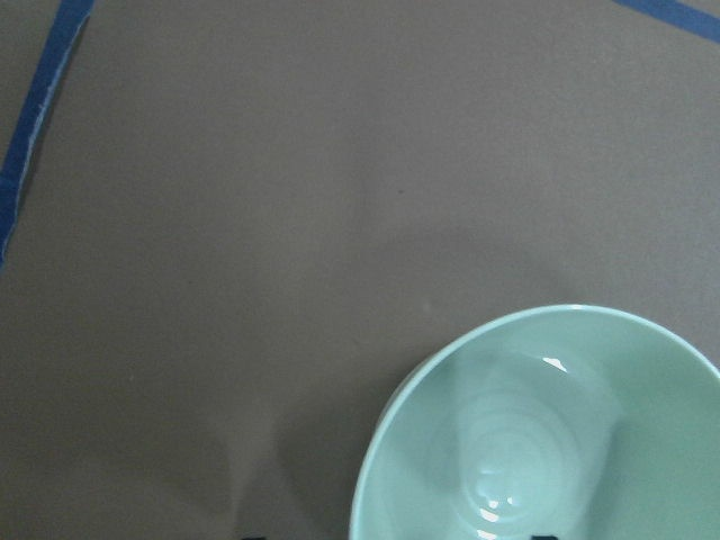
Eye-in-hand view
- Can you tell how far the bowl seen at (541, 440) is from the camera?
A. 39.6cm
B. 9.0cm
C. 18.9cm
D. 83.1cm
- C.
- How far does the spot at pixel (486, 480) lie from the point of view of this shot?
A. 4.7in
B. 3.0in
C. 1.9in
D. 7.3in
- D.
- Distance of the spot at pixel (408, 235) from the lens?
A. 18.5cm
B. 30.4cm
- A.
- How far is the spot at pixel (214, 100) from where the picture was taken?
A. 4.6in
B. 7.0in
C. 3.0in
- B.
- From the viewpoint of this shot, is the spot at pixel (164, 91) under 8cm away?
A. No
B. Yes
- A.
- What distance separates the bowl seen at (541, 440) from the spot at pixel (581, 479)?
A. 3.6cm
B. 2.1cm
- B.
